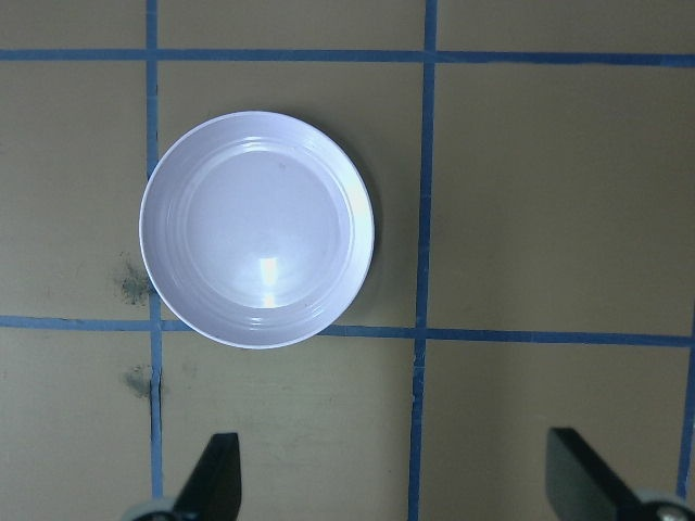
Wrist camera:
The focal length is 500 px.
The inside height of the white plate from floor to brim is 0.8 in.
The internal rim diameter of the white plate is 7.5 in.
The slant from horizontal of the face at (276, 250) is 0°.
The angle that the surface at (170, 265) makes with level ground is 36°.
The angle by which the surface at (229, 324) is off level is 39°.
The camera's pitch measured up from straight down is 7°.
